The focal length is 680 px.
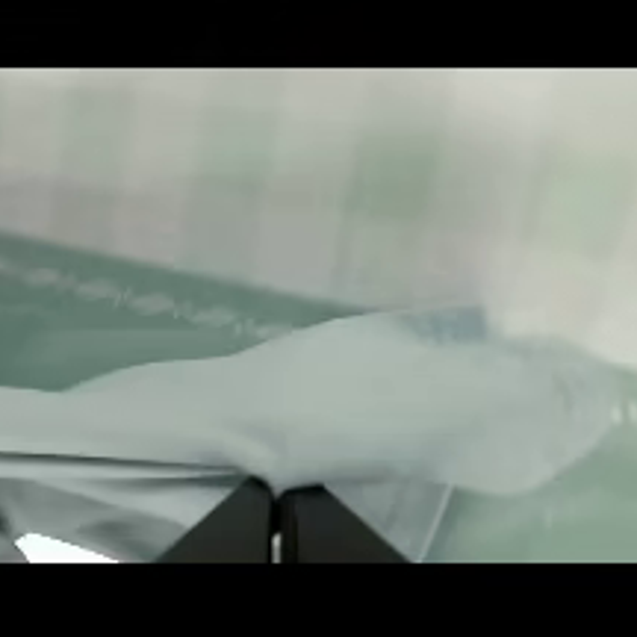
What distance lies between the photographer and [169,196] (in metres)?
0.359

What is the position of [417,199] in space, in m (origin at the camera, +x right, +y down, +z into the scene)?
(0.046, -0.056, 0.327)

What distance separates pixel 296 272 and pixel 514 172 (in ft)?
0.365

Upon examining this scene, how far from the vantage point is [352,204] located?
1.098ft

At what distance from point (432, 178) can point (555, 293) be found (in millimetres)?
77

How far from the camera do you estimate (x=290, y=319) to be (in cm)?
34.3

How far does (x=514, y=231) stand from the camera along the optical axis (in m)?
0.316

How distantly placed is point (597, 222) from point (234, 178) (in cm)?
17.3

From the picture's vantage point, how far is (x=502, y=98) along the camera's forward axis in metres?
0.316

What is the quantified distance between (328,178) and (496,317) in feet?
0.344

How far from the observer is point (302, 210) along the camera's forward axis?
0.341 meters

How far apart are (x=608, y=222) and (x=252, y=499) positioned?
21.9 centimetres

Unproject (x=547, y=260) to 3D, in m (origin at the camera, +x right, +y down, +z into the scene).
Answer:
(0.102, -0.026, 0.313)

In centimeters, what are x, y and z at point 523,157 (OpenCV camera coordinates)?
(9.1, -7.2, 31.5)

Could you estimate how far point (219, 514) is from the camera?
15.1 centimetres

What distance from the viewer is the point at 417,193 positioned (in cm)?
32.7

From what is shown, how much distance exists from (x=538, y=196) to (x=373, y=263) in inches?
3.12

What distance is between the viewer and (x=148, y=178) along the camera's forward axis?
36.2 cm
